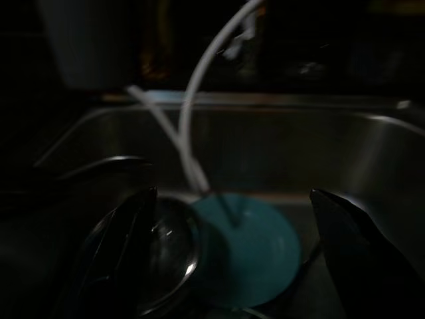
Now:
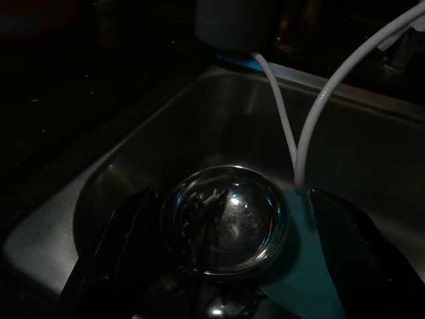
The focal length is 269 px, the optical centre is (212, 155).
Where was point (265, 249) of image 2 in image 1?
[193, 261]
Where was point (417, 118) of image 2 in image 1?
[277, 104]
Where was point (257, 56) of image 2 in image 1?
[130, 88]
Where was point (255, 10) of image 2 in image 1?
[112, 49]
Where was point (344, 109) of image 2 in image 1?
[221, 114]
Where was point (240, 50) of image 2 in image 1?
[111, 87]
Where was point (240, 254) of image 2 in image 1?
[171, 276]
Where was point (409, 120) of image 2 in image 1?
[272, 107]
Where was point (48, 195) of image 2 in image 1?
out of view
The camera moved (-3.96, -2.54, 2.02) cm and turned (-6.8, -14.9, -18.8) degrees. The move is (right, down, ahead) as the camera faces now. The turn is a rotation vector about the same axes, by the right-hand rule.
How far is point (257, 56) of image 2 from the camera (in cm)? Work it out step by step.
Same point in image 1: (130, 88)
Lens distortion: small
Corrected for the turn = (130, 88) rotated by (6.8, 14.9, 18.8) degrees = (230, 44)
Parallax in x = 230 - 257 = -27 px
Pixels from centre = 230 - 212 = 18 px
Depth = (focal length * move right - pixels from centre * move ahead) / parallax = (269 * (-3.96) - 18 * 2.02) / (-27) = (-1065.24 - 36.36) / (-27) = -1101.6 / (-27) = 40.8 cm
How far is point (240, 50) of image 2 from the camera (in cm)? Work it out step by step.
Same point in image 1: (111, 87)
Lens distortion: small
Corrected for the turn = (111, 87) rotated by (6.8, 14.9, 18.8) degrees = (213, 39)
Parallax in x = 213 - 240 = -27 px
Pixels from centre = 213 - 212 = 1 px
Depth = (focal length * move right - pixels from centre * move ahead) / parallax = (269 * (-3.96) - 1 * 2.02) / (-27) = (-1065.24 - 2.02) / (-27) = -1067.26 / (-27) = 39.5 cm
